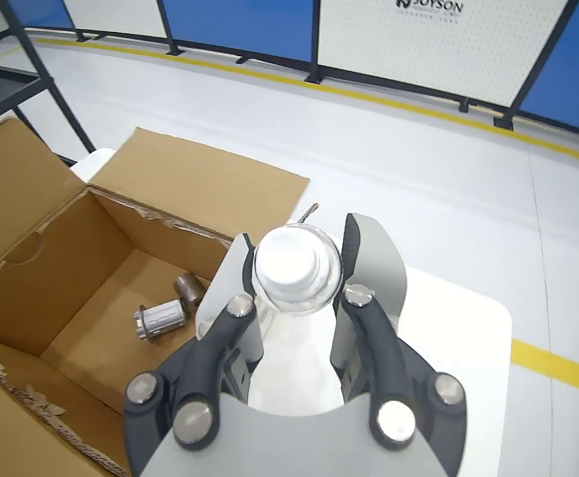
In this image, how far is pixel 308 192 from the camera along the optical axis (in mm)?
1421

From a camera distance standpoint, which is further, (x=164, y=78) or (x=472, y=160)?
(x=164, y=78)

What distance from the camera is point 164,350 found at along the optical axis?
1.371ft

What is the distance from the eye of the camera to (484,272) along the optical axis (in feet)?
3.65

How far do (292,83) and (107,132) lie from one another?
1.37m

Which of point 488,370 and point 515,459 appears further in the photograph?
point 515,459

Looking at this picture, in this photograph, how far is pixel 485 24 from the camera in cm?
143.6

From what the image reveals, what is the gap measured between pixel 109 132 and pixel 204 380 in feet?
7.24

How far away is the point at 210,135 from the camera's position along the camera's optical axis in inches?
68.32

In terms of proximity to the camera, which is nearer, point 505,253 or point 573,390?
point 573,390

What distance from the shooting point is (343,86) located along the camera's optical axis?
207.1 centimetres

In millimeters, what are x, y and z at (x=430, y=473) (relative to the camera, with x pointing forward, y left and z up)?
(51, -27, -46)

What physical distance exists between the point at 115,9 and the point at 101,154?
291.1 centimetres

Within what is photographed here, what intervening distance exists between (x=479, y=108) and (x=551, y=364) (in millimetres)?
1803

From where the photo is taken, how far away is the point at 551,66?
56.06 inches

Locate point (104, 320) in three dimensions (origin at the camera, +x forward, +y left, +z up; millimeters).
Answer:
(449, 291, -132)

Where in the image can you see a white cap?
(296, 267)

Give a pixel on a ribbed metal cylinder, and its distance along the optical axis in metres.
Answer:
(162, 318), 0.399 metres

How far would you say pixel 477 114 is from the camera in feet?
5.94
